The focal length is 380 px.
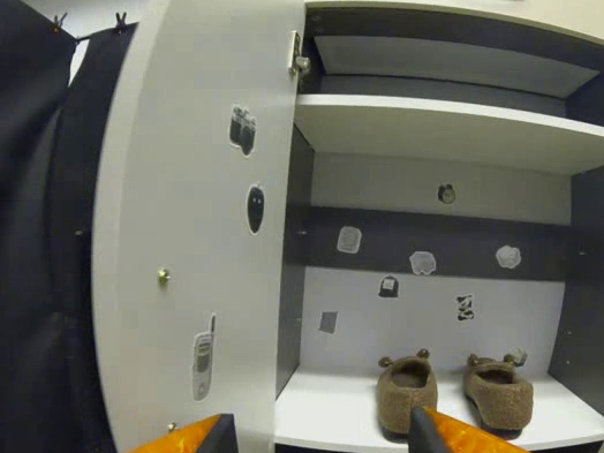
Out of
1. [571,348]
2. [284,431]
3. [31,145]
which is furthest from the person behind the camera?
[31,145]

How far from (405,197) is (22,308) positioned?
1038 mm

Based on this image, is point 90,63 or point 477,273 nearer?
point 477,273

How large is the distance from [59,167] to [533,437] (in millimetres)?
1332

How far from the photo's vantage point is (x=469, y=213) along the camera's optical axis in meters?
0.630

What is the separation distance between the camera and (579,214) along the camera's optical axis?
1.815 ft

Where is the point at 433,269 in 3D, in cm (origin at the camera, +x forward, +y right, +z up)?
(63.9, 24.1, -8.6)

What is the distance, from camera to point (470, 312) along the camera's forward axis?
619mm

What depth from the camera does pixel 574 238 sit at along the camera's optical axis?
0.564 meters

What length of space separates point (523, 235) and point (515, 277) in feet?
0.298

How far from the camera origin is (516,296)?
1.975 feet

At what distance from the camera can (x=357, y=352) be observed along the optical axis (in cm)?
65.8

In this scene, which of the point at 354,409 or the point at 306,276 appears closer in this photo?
the point at 354,409

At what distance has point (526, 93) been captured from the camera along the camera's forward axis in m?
0.638

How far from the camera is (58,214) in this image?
93.2 centimetres

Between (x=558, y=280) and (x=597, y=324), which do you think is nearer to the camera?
(x=597, y=324)

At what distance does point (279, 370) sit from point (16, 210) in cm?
89.5

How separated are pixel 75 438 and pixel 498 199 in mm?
1375

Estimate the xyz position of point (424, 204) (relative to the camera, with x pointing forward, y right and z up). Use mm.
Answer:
(648, 224, 48)

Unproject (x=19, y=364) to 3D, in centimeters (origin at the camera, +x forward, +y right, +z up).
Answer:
(74.1, -80.9, -41.6)

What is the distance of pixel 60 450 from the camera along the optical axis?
0.751m

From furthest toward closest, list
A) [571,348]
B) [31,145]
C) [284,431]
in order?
[31,145], [571,348], [284,431]

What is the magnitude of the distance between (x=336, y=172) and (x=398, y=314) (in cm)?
32.3
